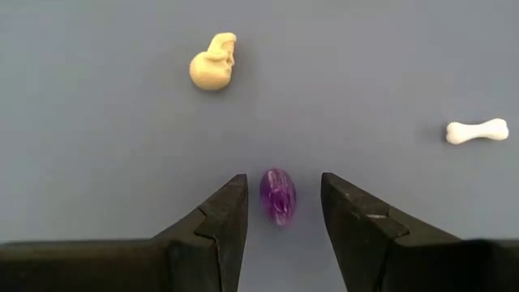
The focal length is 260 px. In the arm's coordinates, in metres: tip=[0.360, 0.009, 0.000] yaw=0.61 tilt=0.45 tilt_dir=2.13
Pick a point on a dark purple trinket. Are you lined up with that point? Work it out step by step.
Dark purple trinket: pixel (276, 195)
Going straight down, the gripper lands at: (283, 189)
Offset right in the image ≈ -0.003 m
Offset up in the image ≈ -0.002 m
Image right, in the arm's axes = (cos(yaw), sin(yaw)) = (cos(0.61), sin(0.61)) = (0.820, 0.573)
Image up, in the arm's axes = (-sin(yaw), cos(yaw)) = (-0.573, 0.820)
Move = offset right * image right + offset up * image up = -0.003 * (0.820, 0.573) + (-0.002) * (-0.573, 0.820) = (-0.001, -0.003) m
Target = tip + move = (0.360, 0.009) + (-0.001, -0.003) = (0.359, 0.006) m
Length of the move = sqrt((-0.001)^2 + (-0.003)^2) = 0.003 m
Lined up (within 0.02 m)? 0.003 < 0.02, so yes
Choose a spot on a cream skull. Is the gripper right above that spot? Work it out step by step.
Cream skull: pixel (212, 62)
Going straight down, the gripper lands at: (283, 189)
Offset right in the image ≈ -0.028 m
Offset up in the image ≈ 0.049 m
Image right, in the arm's axes = (cos(yaw), sin(yaw)) = (cos(0.61), sin(0.61)) = (0.820, 0.573)
Image up, in the arm's axes = (-sin(yaw), cos(yaw)) = (-0.573, 0.820)
Move = offset right * image right + offset up * image up = -0.028 * (0.820, 0.573) + 0.049 * (-0.573, 0.820) = (-0.051, 0.024) m
Target = tip + move = (0.360, 0.009) + (-0.051, 0.024) = (0.309, 0.033) m
Length of the move = sqrt((-0.051)^2 + 0.024^2) = 0.056 m
Lined up (within 0.02 m)? 0.056 >= 0.02, so no
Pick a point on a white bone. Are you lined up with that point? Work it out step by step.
White bone: pixel (476, 130)
Going straight down, the gripper lands at: (283, 189)
Offset right in the image ≈ 0.084 m
Offset up in the image ≈ 0.026 m
Image right, in the arm's axes = (cos(yaw), sin(yaw)) = (cos(0.61), sin(0.61)) = (0.820, 0.573)
Image up, in the arm's axes = (-sin(yaw), cos(yaw)) = (-0.573, 0.820)
Move = offset right * image right + offset up * image up = 0.084 * (0.820, 0.573) + 0.026 * (-0.573, 0.820) = (0.054, 0.069) m
Target = tip + move = (0.360, 0.009) + (0.054, 0.069) = (0.414, 0.078) m
Length of the move = sqrt(0.054^2 + 0.069^2) = 0.088 m
Lined up (within 0.02 m)? 0.088 >= 0.02, so no
